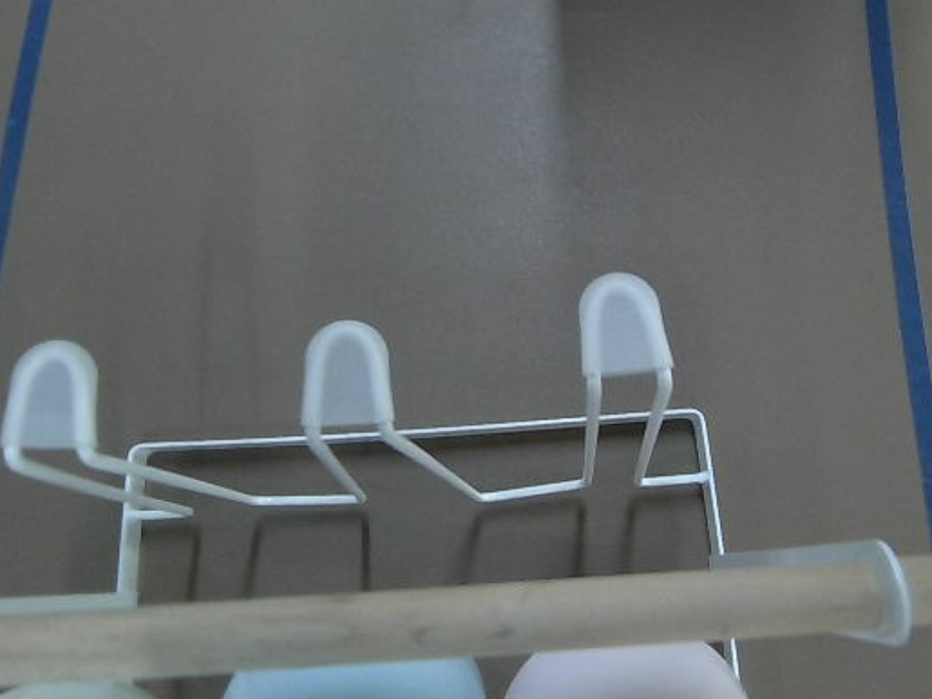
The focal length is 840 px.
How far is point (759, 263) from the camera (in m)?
0.367
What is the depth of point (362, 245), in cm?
36.9
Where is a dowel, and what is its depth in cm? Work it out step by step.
Position in the image: (209, 638)
Edges: (411, 592), (415, 658)
Span in the image = √((415 − 411)² + (658 − 592)²) = 66 px
Actual span ≈ 1.2 cm
Distance from the camera = focal length × actual span ÷ span in the image = 840 × 1.2 ÷ 66 = 15.3 cm
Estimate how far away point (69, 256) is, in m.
0.367
